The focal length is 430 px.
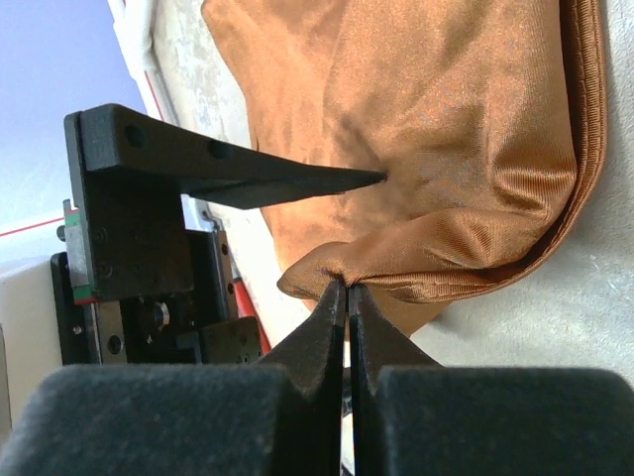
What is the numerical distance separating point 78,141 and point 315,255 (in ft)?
0.276

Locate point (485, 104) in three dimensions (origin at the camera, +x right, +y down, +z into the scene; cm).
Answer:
(5.5, -4.3, 13.7)

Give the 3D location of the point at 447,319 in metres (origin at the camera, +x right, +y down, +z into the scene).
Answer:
(0.063, 0.039, 0.202)

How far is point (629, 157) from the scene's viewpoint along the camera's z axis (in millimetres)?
108

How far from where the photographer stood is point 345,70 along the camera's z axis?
0.656 ft

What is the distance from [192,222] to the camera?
1.978 feet

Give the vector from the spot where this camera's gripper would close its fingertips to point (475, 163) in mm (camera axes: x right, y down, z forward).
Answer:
(47, -45, 2)

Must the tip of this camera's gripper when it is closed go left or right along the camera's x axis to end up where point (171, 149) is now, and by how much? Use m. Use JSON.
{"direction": "left", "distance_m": 0.060}

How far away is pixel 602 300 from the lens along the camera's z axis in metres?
0.127

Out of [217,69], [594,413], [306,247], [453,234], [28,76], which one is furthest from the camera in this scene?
[28,76]

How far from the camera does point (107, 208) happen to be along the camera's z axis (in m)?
0.144

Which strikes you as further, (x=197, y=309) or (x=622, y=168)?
(x=197, y=309)

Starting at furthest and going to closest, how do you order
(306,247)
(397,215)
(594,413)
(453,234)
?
(306,247) > (397,215) > (453,234) > (594,413)

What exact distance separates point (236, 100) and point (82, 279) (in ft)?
0.834

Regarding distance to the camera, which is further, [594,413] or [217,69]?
[217,69]

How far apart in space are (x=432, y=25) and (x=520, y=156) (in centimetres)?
5.7

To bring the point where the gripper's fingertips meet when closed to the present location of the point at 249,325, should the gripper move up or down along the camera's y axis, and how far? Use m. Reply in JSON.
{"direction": "down", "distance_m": 0.026}

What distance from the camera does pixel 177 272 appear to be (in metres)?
0.170

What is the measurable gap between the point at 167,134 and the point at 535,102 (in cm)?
11.9

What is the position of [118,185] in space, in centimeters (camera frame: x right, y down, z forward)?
(-6.6, -1.7, 15.0)

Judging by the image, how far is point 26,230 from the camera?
1.652 ft

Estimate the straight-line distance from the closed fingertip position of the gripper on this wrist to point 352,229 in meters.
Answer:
0.098

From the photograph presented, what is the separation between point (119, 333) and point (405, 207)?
0.411ft

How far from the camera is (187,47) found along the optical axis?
0.431 m

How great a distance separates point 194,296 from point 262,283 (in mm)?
270

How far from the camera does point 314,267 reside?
15.6cm

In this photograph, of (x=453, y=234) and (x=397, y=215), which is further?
(x=397, y=215)
